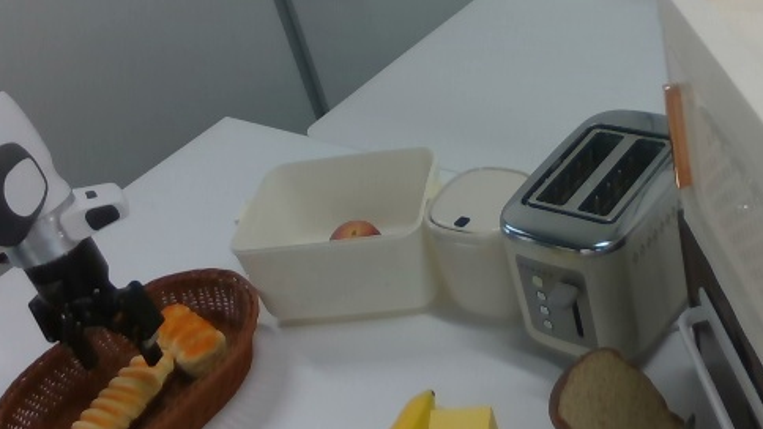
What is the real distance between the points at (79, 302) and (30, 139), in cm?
19.6
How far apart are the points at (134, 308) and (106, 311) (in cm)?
3.9
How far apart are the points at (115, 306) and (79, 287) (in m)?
0.057
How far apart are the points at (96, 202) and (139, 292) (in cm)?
11.0
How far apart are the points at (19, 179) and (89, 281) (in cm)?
16.6
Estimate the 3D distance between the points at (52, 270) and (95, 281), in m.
0.047
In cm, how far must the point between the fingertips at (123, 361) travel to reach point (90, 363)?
4.4
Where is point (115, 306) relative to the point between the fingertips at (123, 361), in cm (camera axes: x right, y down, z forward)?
0.6, -7.0, -4.2
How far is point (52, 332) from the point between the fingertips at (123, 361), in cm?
8.6
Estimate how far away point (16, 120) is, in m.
0.952
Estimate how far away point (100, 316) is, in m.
1.043
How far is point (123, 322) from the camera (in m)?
1.053
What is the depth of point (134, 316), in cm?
103.5
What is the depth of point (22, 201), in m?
0.897
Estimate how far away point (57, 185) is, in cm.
99.3
